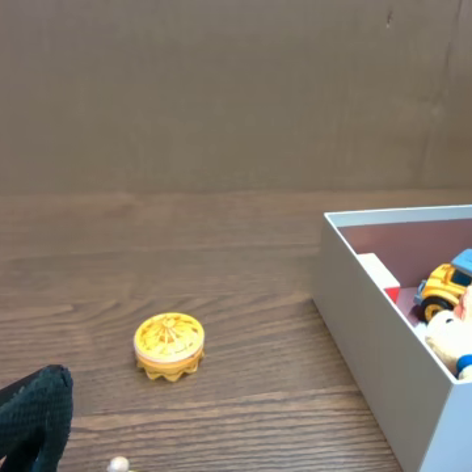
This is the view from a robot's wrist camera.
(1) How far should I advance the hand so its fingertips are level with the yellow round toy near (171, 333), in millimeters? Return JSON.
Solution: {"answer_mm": 186}
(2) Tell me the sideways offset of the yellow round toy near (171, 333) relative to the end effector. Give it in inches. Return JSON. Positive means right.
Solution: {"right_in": -3.3}
